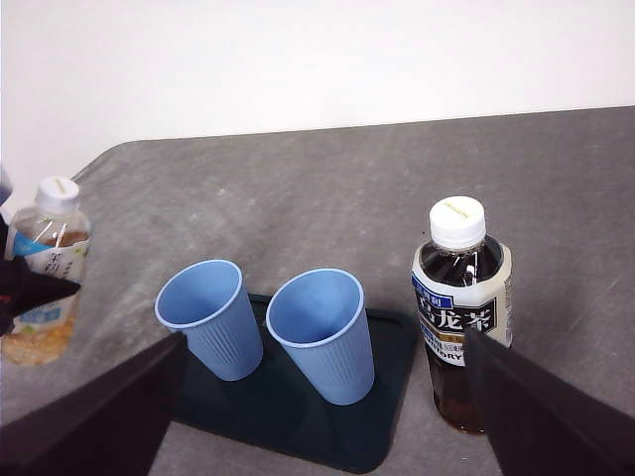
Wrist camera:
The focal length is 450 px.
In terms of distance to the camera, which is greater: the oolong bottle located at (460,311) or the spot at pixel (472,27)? spot at pixel (472,27)
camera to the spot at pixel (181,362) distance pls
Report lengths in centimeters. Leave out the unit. 11.7
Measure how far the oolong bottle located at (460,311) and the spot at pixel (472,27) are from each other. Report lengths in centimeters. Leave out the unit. 52.6
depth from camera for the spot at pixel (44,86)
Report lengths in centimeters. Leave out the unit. 97.1
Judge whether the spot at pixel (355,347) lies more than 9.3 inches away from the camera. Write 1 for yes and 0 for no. 1
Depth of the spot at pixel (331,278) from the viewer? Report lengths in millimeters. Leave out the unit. 392
